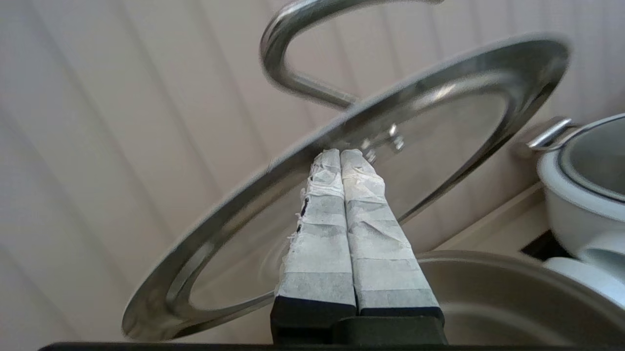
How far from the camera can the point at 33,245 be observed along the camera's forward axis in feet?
1.027

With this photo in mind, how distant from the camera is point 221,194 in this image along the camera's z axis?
14.37 inches

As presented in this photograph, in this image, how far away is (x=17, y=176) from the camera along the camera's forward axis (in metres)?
0.293

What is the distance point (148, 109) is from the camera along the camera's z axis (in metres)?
0.315

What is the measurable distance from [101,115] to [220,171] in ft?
0.411

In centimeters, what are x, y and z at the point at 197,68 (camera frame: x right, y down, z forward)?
(-11.7, -11.3, 31.9)

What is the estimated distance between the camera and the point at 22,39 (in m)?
0.269

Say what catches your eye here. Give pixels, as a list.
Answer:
- lid (439, 112)

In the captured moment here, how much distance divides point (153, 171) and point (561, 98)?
24.42 inches

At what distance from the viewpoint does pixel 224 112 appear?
340mm

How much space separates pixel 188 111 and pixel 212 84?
3.7 centimetres

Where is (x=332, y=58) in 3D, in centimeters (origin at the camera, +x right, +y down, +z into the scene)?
(2.2, -14.1, 36.7)

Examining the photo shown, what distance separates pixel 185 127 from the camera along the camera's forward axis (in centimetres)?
33.1

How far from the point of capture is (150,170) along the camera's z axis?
331 millimetres

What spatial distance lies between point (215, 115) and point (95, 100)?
110 millimetres
